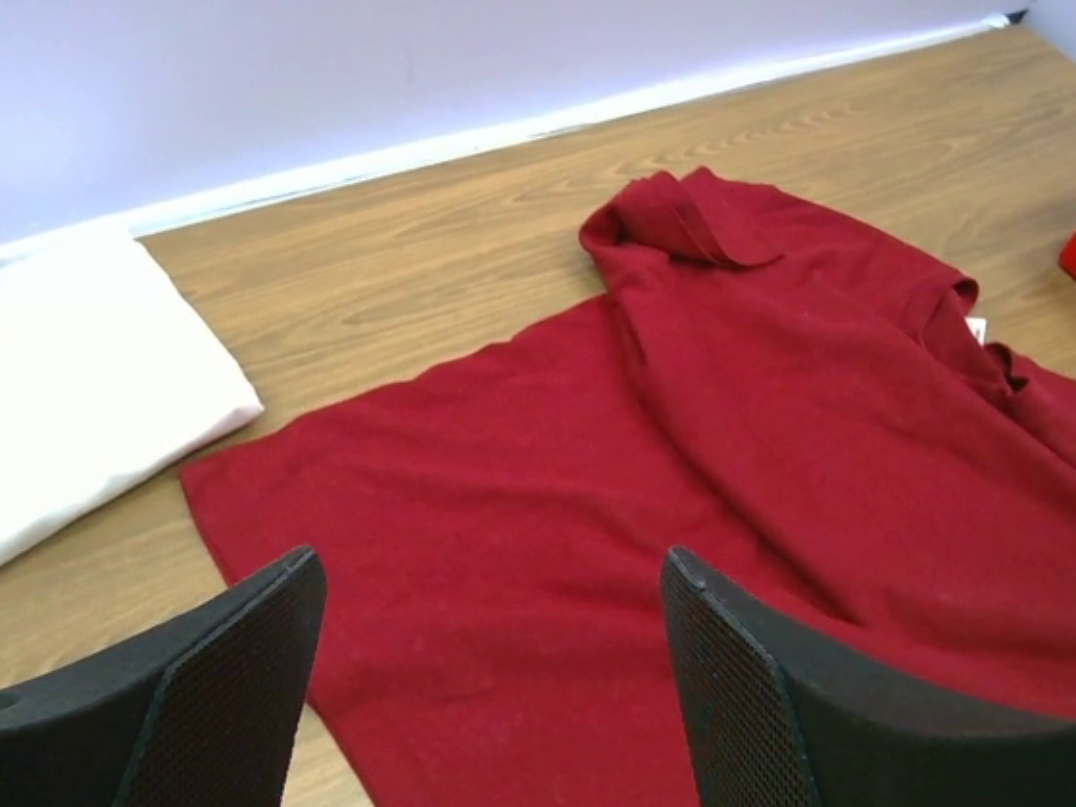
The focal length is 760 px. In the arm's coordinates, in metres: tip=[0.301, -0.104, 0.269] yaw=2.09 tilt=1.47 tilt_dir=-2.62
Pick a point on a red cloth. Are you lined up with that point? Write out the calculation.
Red cloth: at (777, 402)
Going straight down, the gripper lands at: (495, 805)
Error right in the picture: about 0.177 m
Error up in the picture: about 0.241 m
Picture right, in the arm's axes = (cos(yaw), sin(yaw)) = (cos(2.09), sin(2.09)) = (-0.496, 0.868)
Picture up, in the arm's axes = (-sin(yaw), cos(yaw)) = (-0.868, -0.496)
Move = error right * picture right + error up * picture up = 0.177 * (-0.496, 0.868) + 0.241 * (-0.868, -0.496) = (-0.297, 0.034) m
New position = tip + move = (0.301, -0.104) + (-0.297, 0.034) = (0.004, -0.070) m
Length of the move = sqrt((-0.297)^2 + 0.034^2) = 0.299 m
Lined up (within 0.02 m)? 0.299 >= 0.02, so no
